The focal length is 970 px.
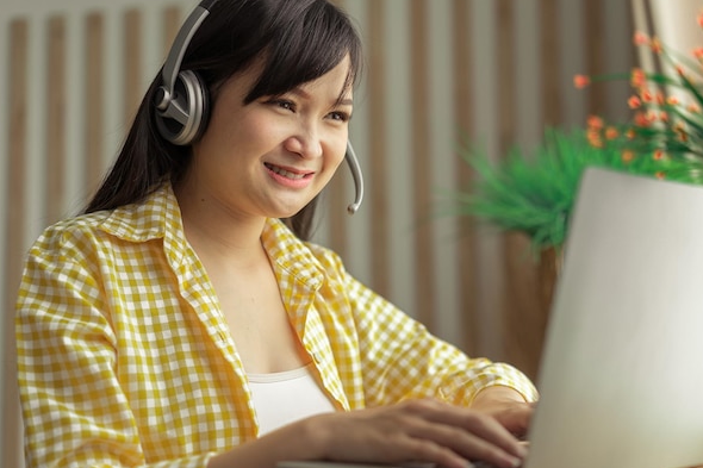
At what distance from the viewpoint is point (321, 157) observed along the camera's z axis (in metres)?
1.32

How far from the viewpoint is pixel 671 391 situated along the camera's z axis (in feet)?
2.67

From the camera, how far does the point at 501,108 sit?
135 inches

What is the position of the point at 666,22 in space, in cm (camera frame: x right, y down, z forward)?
(81, -54, 247)

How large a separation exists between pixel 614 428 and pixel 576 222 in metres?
0.19

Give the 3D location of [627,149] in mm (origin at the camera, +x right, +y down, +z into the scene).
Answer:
(594, -182, 2084)

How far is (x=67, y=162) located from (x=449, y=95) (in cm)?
153

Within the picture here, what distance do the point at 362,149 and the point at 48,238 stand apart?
2.39m

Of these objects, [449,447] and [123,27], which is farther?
[123,27]

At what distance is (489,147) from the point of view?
344 cm

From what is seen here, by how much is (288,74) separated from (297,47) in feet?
0.14

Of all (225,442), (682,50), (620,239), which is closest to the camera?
(620,239)

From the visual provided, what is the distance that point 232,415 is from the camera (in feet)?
3.80

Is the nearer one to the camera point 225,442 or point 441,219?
point 225,442

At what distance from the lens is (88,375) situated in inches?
40.9

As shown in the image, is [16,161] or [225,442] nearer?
[225,442]

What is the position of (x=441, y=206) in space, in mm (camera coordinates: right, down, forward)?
(322, -98, 3458)

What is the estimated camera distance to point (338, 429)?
2.67ft

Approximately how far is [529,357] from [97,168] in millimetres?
1870

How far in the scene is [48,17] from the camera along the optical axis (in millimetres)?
3884

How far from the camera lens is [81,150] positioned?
12.5 feet

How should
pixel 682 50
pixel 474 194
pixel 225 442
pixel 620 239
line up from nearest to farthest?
1. pixel 620 239
2. pixel 225 442
3. pixel 682 50
4. pixel 474 194

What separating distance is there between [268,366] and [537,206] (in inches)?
55.5
